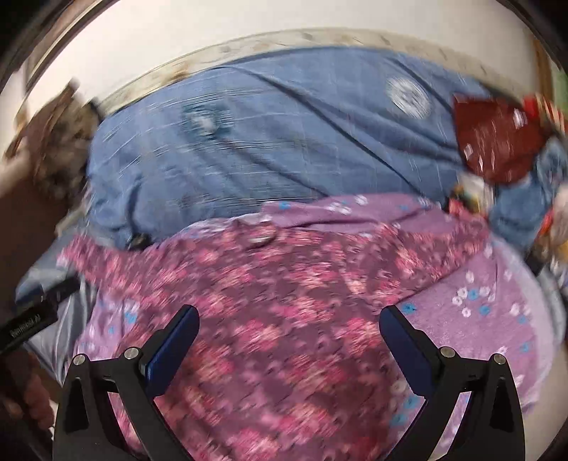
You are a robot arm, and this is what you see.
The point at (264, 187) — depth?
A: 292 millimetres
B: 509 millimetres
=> B
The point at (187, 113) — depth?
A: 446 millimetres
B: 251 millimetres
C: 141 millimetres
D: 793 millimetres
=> A
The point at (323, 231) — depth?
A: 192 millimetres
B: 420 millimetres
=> B
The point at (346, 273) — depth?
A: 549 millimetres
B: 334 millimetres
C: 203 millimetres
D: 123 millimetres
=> B
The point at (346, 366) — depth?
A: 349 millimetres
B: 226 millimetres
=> B
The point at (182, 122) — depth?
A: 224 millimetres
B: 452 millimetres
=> B
